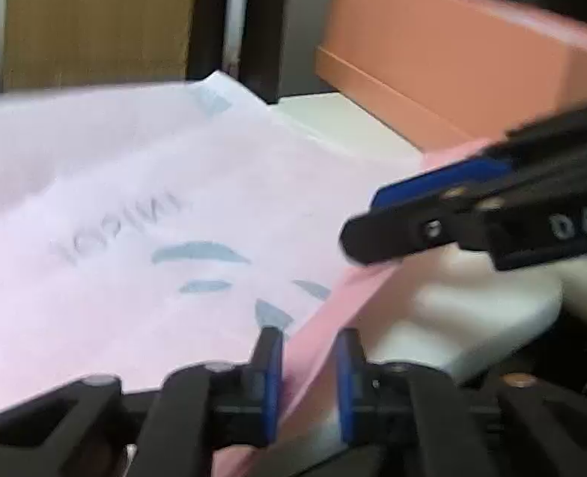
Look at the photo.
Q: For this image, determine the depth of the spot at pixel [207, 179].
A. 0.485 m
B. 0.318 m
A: B. 0.318 m
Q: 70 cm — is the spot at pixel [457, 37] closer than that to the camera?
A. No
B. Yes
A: B. Yes
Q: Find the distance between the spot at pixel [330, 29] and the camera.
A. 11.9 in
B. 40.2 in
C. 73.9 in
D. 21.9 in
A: D. 21.9 in
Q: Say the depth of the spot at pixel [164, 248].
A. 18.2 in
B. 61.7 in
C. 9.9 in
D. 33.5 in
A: C. 9.9 in
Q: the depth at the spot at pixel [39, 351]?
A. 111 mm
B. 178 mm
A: B. 178 mm
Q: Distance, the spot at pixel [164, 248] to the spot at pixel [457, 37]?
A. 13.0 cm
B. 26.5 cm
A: B. 26.5 cm
